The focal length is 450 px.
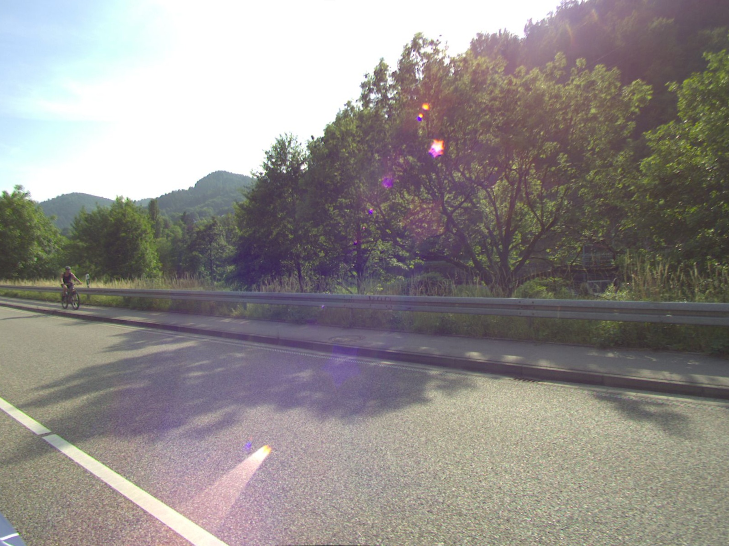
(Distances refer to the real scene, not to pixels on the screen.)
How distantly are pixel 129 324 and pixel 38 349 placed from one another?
14.6ft

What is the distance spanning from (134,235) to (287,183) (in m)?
47.0

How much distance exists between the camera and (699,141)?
10662 mm

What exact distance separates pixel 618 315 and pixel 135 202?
72.7 metres

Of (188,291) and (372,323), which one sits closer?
(372,323)

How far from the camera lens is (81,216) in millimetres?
65699

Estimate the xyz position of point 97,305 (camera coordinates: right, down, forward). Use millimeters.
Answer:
(-11517, 1382, 18880)

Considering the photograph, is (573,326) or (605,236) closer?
(573,326)

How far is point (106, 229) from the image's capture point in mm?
65455

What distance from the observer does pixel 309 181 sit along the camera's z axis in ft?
70.3

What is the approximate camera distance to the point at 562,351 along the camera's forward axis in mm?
7331

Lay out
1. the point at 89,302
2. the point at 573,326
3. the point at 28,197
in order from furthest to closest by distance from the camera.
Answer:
the point at 28,197 > the point at 89,302 > the point at 573,326

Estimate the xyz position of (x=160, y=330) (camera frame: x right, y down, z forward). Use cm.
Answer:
(-570, 157, 1235)

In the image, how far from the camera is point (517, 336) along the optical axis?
8254 millimetres

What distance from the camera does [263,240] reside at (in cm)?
2631

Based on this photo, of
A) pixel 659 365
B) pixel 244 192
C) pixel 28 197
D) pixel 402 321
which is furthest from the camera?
pixel 28 197

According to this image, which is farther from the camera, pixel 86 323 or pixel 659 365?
pixel 86 323

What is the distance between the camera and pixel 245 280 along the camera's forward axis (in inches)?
1079

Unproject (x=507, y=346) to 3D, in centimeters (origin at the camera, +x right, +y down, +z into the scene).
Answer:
(241, 121, 788)

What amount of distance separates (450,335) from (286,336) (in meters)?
3.50

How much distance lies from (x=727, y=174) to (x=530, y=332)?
16.8ft

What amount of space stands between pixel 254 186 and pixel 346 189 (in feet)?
20.4

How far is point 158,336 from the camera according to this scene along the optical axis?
11219mm
